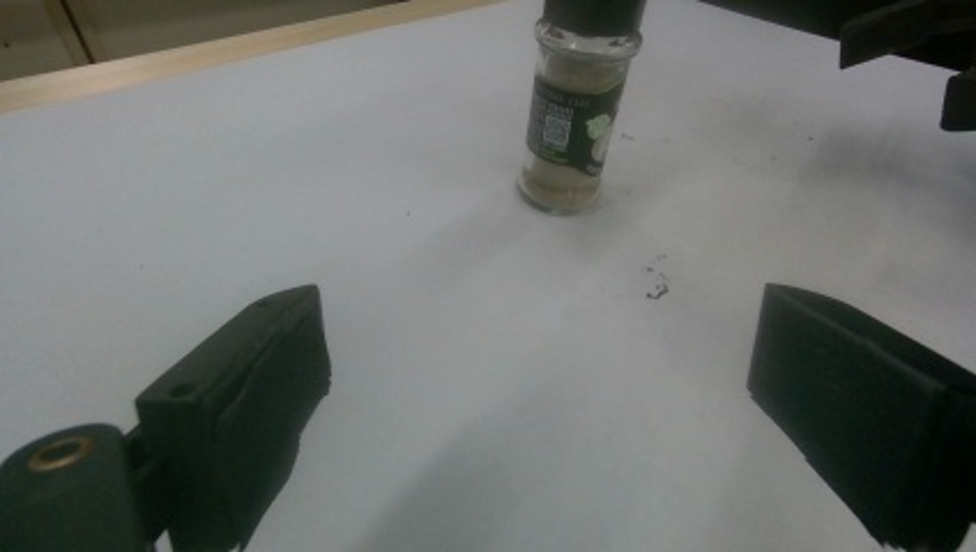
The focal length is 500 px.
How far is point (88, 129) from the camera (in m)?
0.26
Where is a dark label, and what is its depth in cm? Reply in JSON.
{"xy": [572, 118], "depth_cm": 20.3}
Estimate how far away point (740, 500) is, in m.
0.15
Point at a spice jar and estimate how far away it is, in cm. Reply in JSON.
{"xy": [588, 28], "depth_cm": 17.9}
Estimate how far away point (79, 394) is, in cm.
15.3
